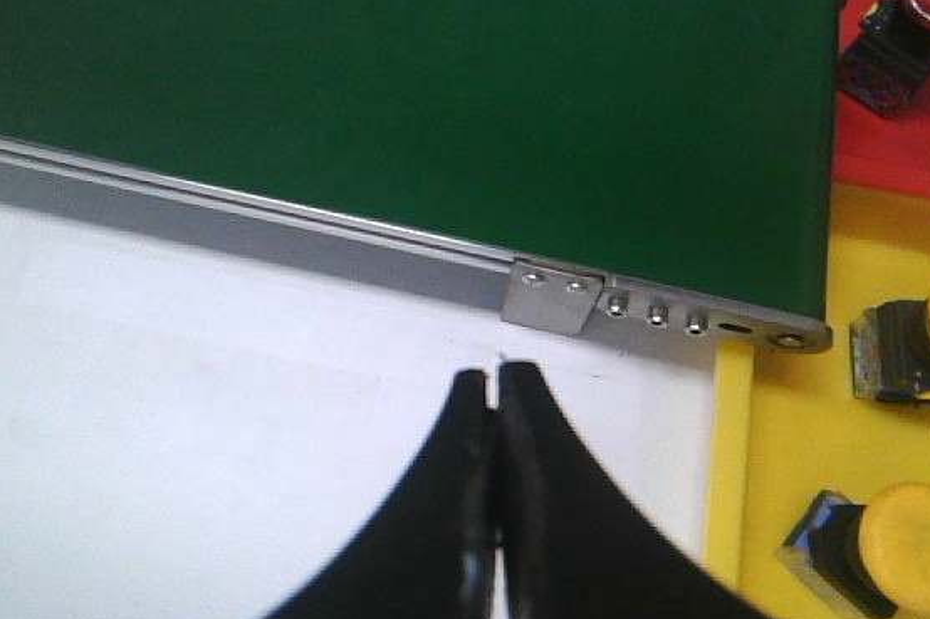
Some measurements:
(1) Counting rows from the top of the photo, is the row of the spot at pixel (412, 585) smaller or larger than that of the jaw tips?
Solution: larger
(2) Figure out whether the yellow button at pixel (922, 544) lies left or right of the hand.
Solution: right
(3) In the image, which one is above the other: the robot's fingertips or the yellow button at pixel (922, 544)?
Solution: the robot's fingertips
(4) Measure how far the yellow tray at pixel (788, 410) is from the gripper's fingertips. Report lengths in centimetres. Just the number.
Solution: 25.9
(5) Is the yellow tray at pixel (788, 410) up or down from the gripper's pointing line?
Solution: down
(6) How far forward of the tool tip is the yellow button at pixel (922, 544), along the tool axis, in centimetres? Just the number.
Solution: 10.1
